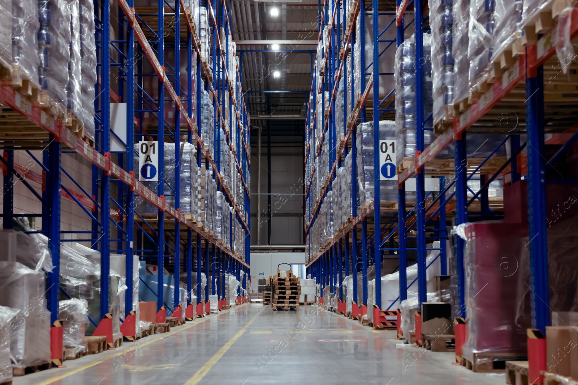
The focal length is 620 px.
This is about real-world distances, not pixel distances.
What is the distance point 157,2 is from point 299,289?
13745 mm

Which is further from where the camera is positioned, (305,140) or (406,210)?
(305,140)

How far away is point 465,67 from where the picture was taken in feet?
20.8

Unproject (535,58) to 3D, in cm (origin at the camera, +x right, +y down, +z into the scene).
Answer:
(187, -101, 468)

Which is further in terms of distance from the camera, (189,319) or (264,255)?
(264,255)

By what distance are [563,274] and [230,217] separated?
63.4 ft

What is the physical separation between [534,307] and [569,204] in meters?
1.44

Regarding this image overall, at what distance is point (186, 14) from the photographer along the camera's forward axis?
47.0ft

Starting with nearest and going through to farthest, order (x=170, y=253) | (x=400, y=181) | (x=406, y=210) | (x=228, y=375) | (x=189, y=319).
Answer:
1. (x=228, y=375)
2. (x=400, y=181)
3. (x=406, y=210)
4. (x=189, y=319)
5. (x=170, y=253)

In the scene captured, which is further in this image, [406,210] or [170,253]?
[170,253]

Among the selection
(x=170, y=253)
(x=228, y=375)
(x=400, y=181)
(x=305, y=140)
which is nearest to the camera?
(x=228, y=375)

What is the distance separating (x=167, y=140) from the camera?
21172 mm

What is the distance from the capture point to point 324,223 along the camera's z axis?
20828 millimetres

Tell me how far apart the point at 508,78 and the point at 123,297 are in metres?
6.65

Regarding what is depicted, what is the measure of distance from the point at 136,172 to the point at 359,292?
5.81 metres

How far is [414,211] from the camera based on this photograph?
1232 centimetres

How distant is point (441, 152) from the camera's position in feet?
27.2

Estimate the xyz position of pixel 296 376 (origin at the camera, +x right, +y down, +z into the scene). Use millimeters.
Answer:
(72, 1699, 5684)

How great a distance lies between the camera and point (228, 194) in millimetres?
24109

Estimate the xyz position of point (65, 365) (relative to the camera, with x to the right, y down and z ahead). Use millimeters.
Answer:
(-2401, 1863, 6633)

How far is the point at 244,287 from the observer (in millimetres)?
34250

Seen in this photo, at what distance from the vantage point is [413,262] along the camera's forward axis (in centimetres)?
1521

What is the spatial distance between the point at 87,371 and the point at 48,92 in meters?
2.90
